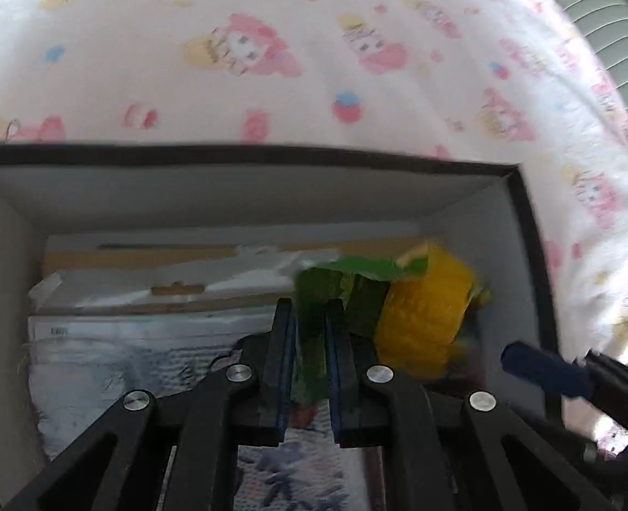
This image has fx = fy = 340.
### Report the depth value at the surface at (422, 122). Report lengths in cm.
30.6 centimeters

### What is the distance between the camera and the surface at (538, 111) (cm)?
34.5 centimeters

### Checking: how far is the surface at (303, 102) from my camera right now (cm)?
25.7 centimeters

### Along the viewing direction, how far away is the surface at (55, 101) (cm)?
17.1 centimeters

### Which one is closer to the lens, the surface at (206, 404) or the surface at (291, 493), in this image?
the surface at (206, 404)

